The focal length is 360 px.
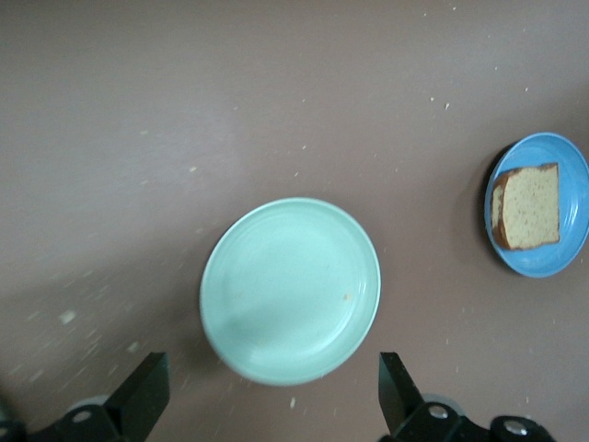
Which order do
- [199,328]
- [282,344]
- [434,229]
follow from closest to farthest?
1. [199,328]
2. [282,344]
3. [434,229]

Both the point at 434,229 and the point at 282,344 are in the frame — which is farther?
the point at 434,229

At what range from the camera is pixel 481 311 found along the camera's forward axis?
0.493m

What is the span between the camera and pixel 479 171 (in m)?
0.475

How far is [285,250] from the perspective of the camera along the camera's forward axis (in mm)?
388

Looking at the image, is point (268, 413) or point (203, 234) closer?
point (203, 234)

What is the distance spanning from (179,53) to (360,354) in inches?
15.31

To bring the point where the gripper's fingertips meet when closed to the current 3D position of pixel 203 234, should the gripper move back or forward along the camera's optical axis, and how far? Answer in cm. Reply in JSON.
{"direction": "forward", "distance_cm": 20.1}

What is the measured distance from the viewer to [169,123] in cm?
34.8

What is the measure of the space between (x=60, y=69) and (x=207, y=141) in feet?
0.459

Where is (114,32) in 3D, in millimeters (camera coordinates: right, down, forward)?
(-169, -178, 327)

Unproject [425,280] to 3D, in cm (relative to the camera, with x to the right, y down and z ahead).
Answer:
(16.5, 7.1, 45.9)

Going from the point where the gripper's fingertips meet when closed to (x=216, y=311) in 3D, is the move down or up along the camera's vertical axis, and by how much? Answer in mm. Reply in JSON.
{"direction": "down", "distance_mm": 26}

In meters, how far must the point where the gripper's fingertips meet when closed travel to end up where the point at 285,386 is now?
0.271

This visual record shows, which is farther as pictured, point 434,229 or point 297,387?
point 434,229

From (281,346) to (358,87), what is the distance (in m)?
0.307

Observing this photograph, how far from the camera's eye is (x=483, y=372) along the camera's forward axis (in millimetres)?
501

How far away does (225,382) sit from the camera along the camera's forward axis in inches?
15.09

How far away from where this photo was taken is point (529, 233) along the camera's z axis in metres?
0.461

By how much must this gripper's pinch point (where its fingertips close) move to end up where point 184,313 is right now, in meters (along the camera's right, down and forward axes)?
(-0.106, 0.028, 0.200)

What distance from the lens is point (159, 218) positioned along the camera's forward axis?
0.351m

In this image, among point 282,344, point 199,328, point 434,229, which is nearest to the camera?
point 199,328

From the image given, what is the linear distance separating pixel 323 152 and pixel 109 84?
0.223 m

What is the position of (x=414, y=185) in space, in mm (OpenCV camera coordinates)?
(146, -49, 444)

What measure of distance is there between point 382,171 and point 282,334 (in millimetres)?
222

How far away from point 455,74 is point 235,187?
12.50 inches

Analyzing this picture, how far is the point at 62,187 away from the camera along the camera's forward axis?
0.322m
